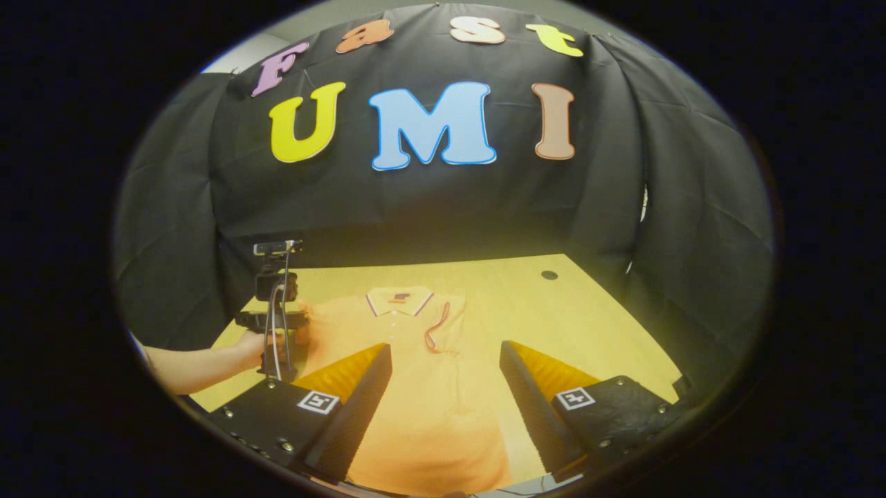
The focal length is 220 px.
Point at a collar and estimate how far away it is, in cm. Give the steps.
Pixel: (404, 299)
Edges: (367, 302), (428, 301)
Apparent size = √((428 − 367)² + (302 − 301)²) = 61 px
Physical size ≈ 15.7 cm
Distance = focal length × physical size ÷ apparent size = 220 × 15.7 ÷ 61 = 56.6 cm
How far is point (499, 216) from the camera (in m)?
0.684
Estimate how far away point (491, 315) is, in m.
0.503
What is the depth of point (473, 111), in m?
0.499
